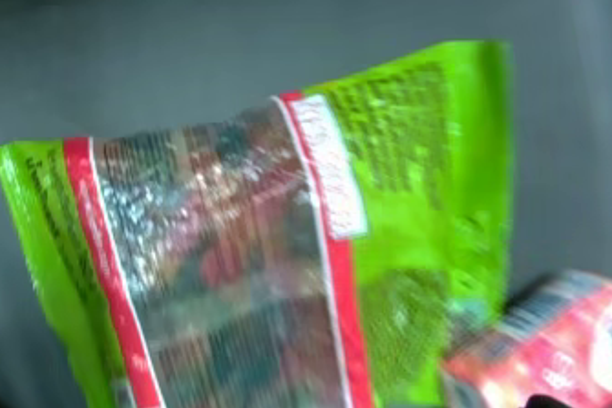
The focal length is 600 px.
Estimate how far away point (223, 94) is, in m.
0.217
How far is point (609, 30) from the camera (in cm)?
23.8
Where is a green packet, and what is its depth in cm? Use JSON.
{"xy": [263, 247], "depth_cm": 19.5}
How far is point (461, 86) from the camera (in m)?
0.204
